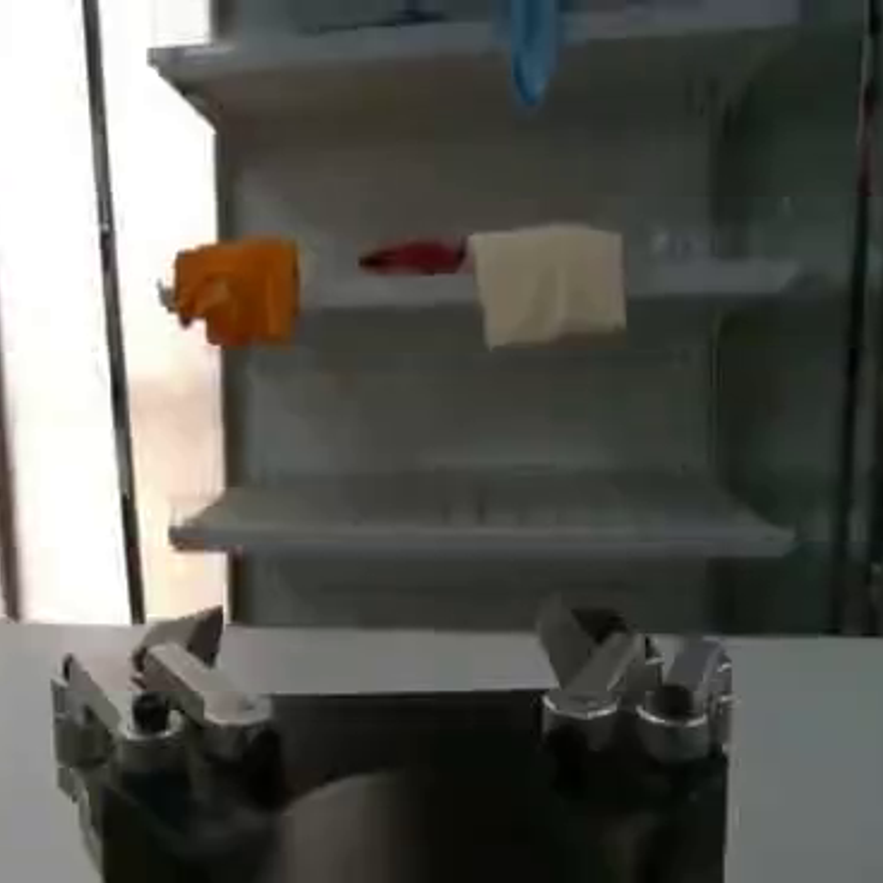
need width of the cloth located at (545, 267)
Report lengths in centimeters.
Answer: It's about 19.4 cm across.
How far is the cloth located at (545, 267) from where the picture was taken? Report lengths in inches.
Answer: 43.0 in from the camera.
